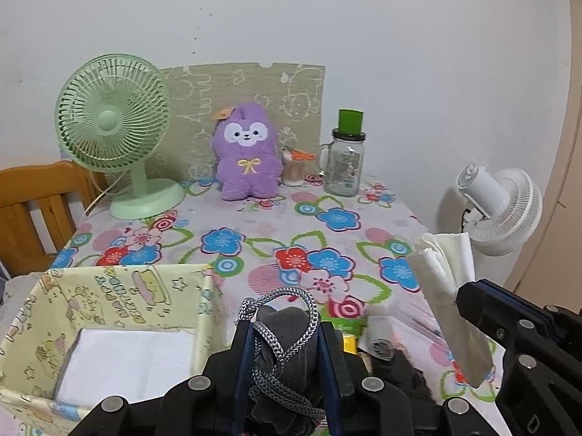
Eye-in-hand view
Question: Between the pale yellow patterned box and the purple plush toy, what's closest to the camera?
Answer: The pale yellow patterned box.

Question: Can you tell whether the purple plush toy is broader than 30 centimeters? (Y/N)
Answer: N.

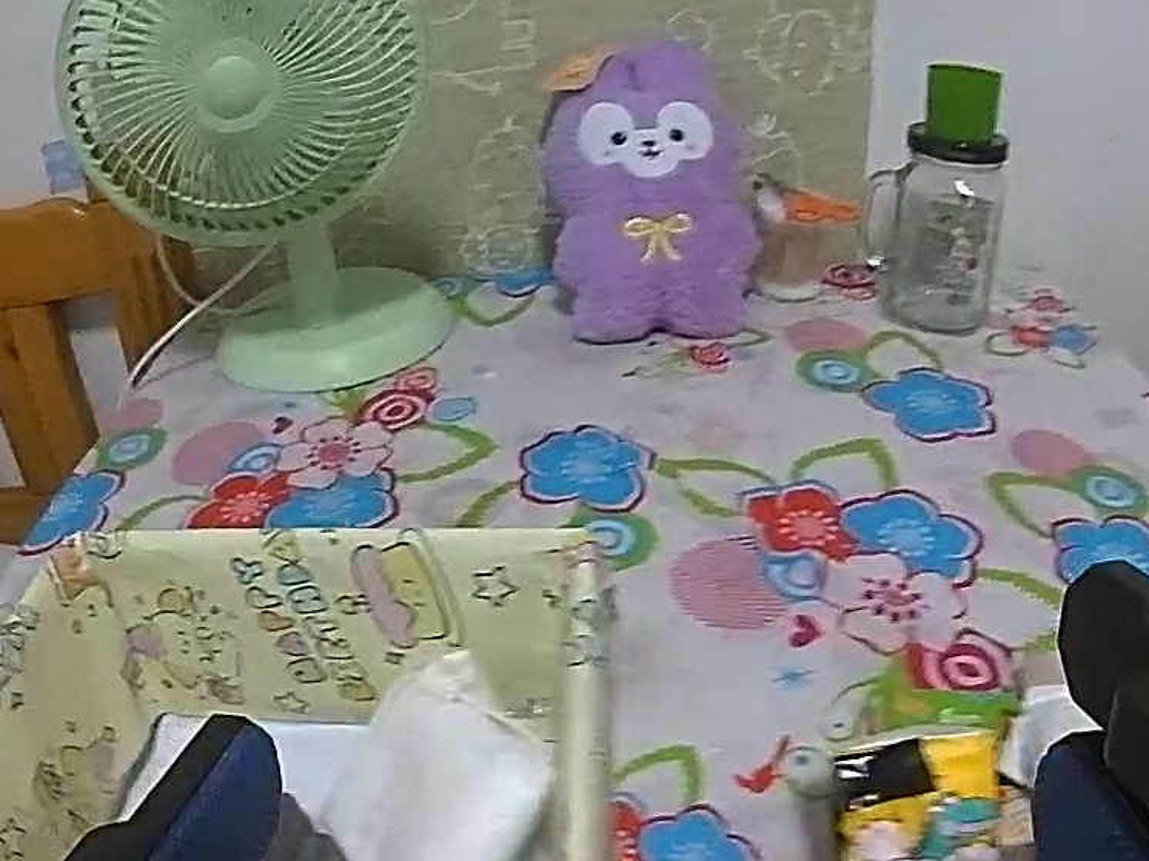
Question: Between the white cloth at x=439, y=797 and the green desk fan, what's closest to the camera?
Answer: The white cloth.

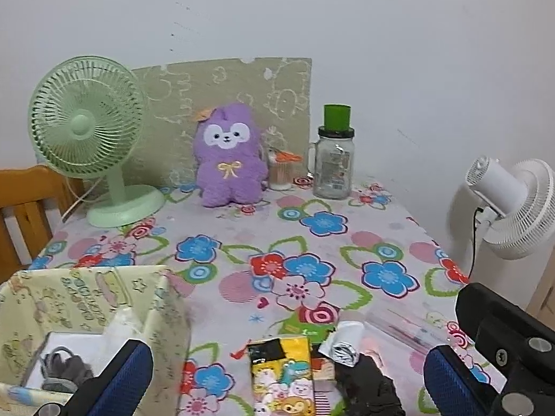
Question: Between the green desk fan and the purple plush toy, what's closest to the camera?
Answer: The green desk fan.

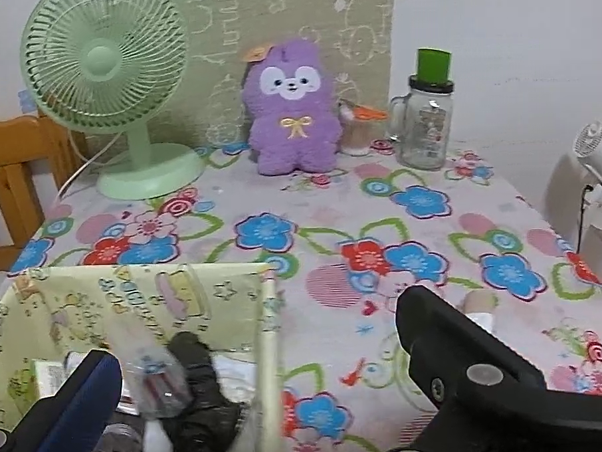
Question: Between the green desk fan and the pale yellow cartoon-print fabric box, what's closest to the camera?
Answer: The pale yellow cartoon-print fabric box.

